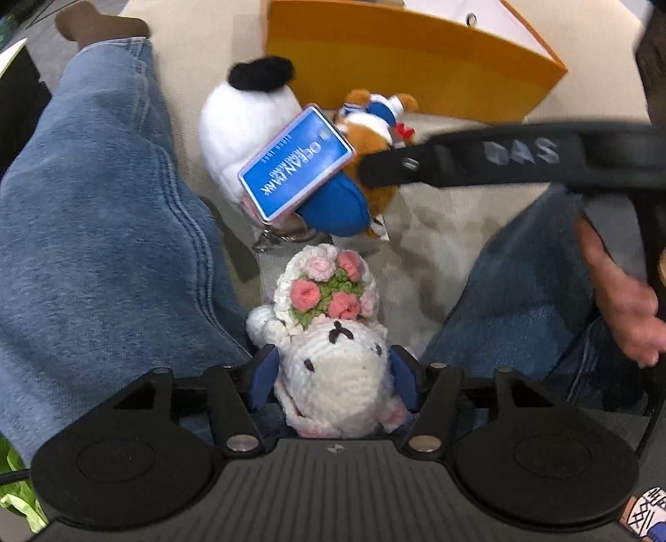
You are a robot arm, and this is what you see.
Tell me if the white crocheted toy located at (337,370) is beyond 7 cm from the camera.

Yes

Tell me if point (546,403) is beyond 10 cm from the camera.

No

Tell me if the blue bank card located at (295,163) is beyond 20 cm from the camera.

No

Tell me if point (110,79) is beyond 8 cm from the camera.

Yes

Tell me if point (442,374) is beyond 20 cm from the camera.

No

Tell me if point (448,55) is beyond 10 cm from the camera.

Yes

